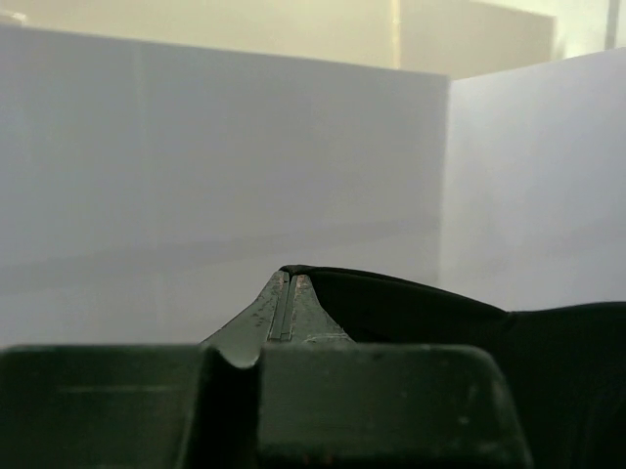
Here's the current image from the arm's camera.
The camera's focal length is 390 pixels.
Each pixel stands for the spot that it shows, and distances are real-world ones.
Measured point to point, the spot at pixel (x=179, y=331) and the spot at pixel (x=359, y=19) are 35.4 inches apart.
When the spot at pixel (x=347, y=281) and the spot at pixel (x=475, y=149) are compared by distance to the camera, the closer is the spot at pixel (x=347, y=281).
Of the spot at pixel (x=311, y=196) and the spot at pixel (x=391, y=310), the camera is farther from the spot at pixel (x=311, y=196).
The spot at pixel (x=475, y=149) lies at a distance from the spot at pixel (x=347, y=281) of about 38.1 inches.
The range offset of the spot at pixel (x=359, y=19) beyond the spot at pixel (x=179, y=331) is 5.9 inches.
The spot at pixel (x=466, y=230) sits 43.4 inches from the camera.
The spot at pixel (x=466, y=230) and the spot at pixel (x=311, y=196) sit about 19.1 inches from each other.
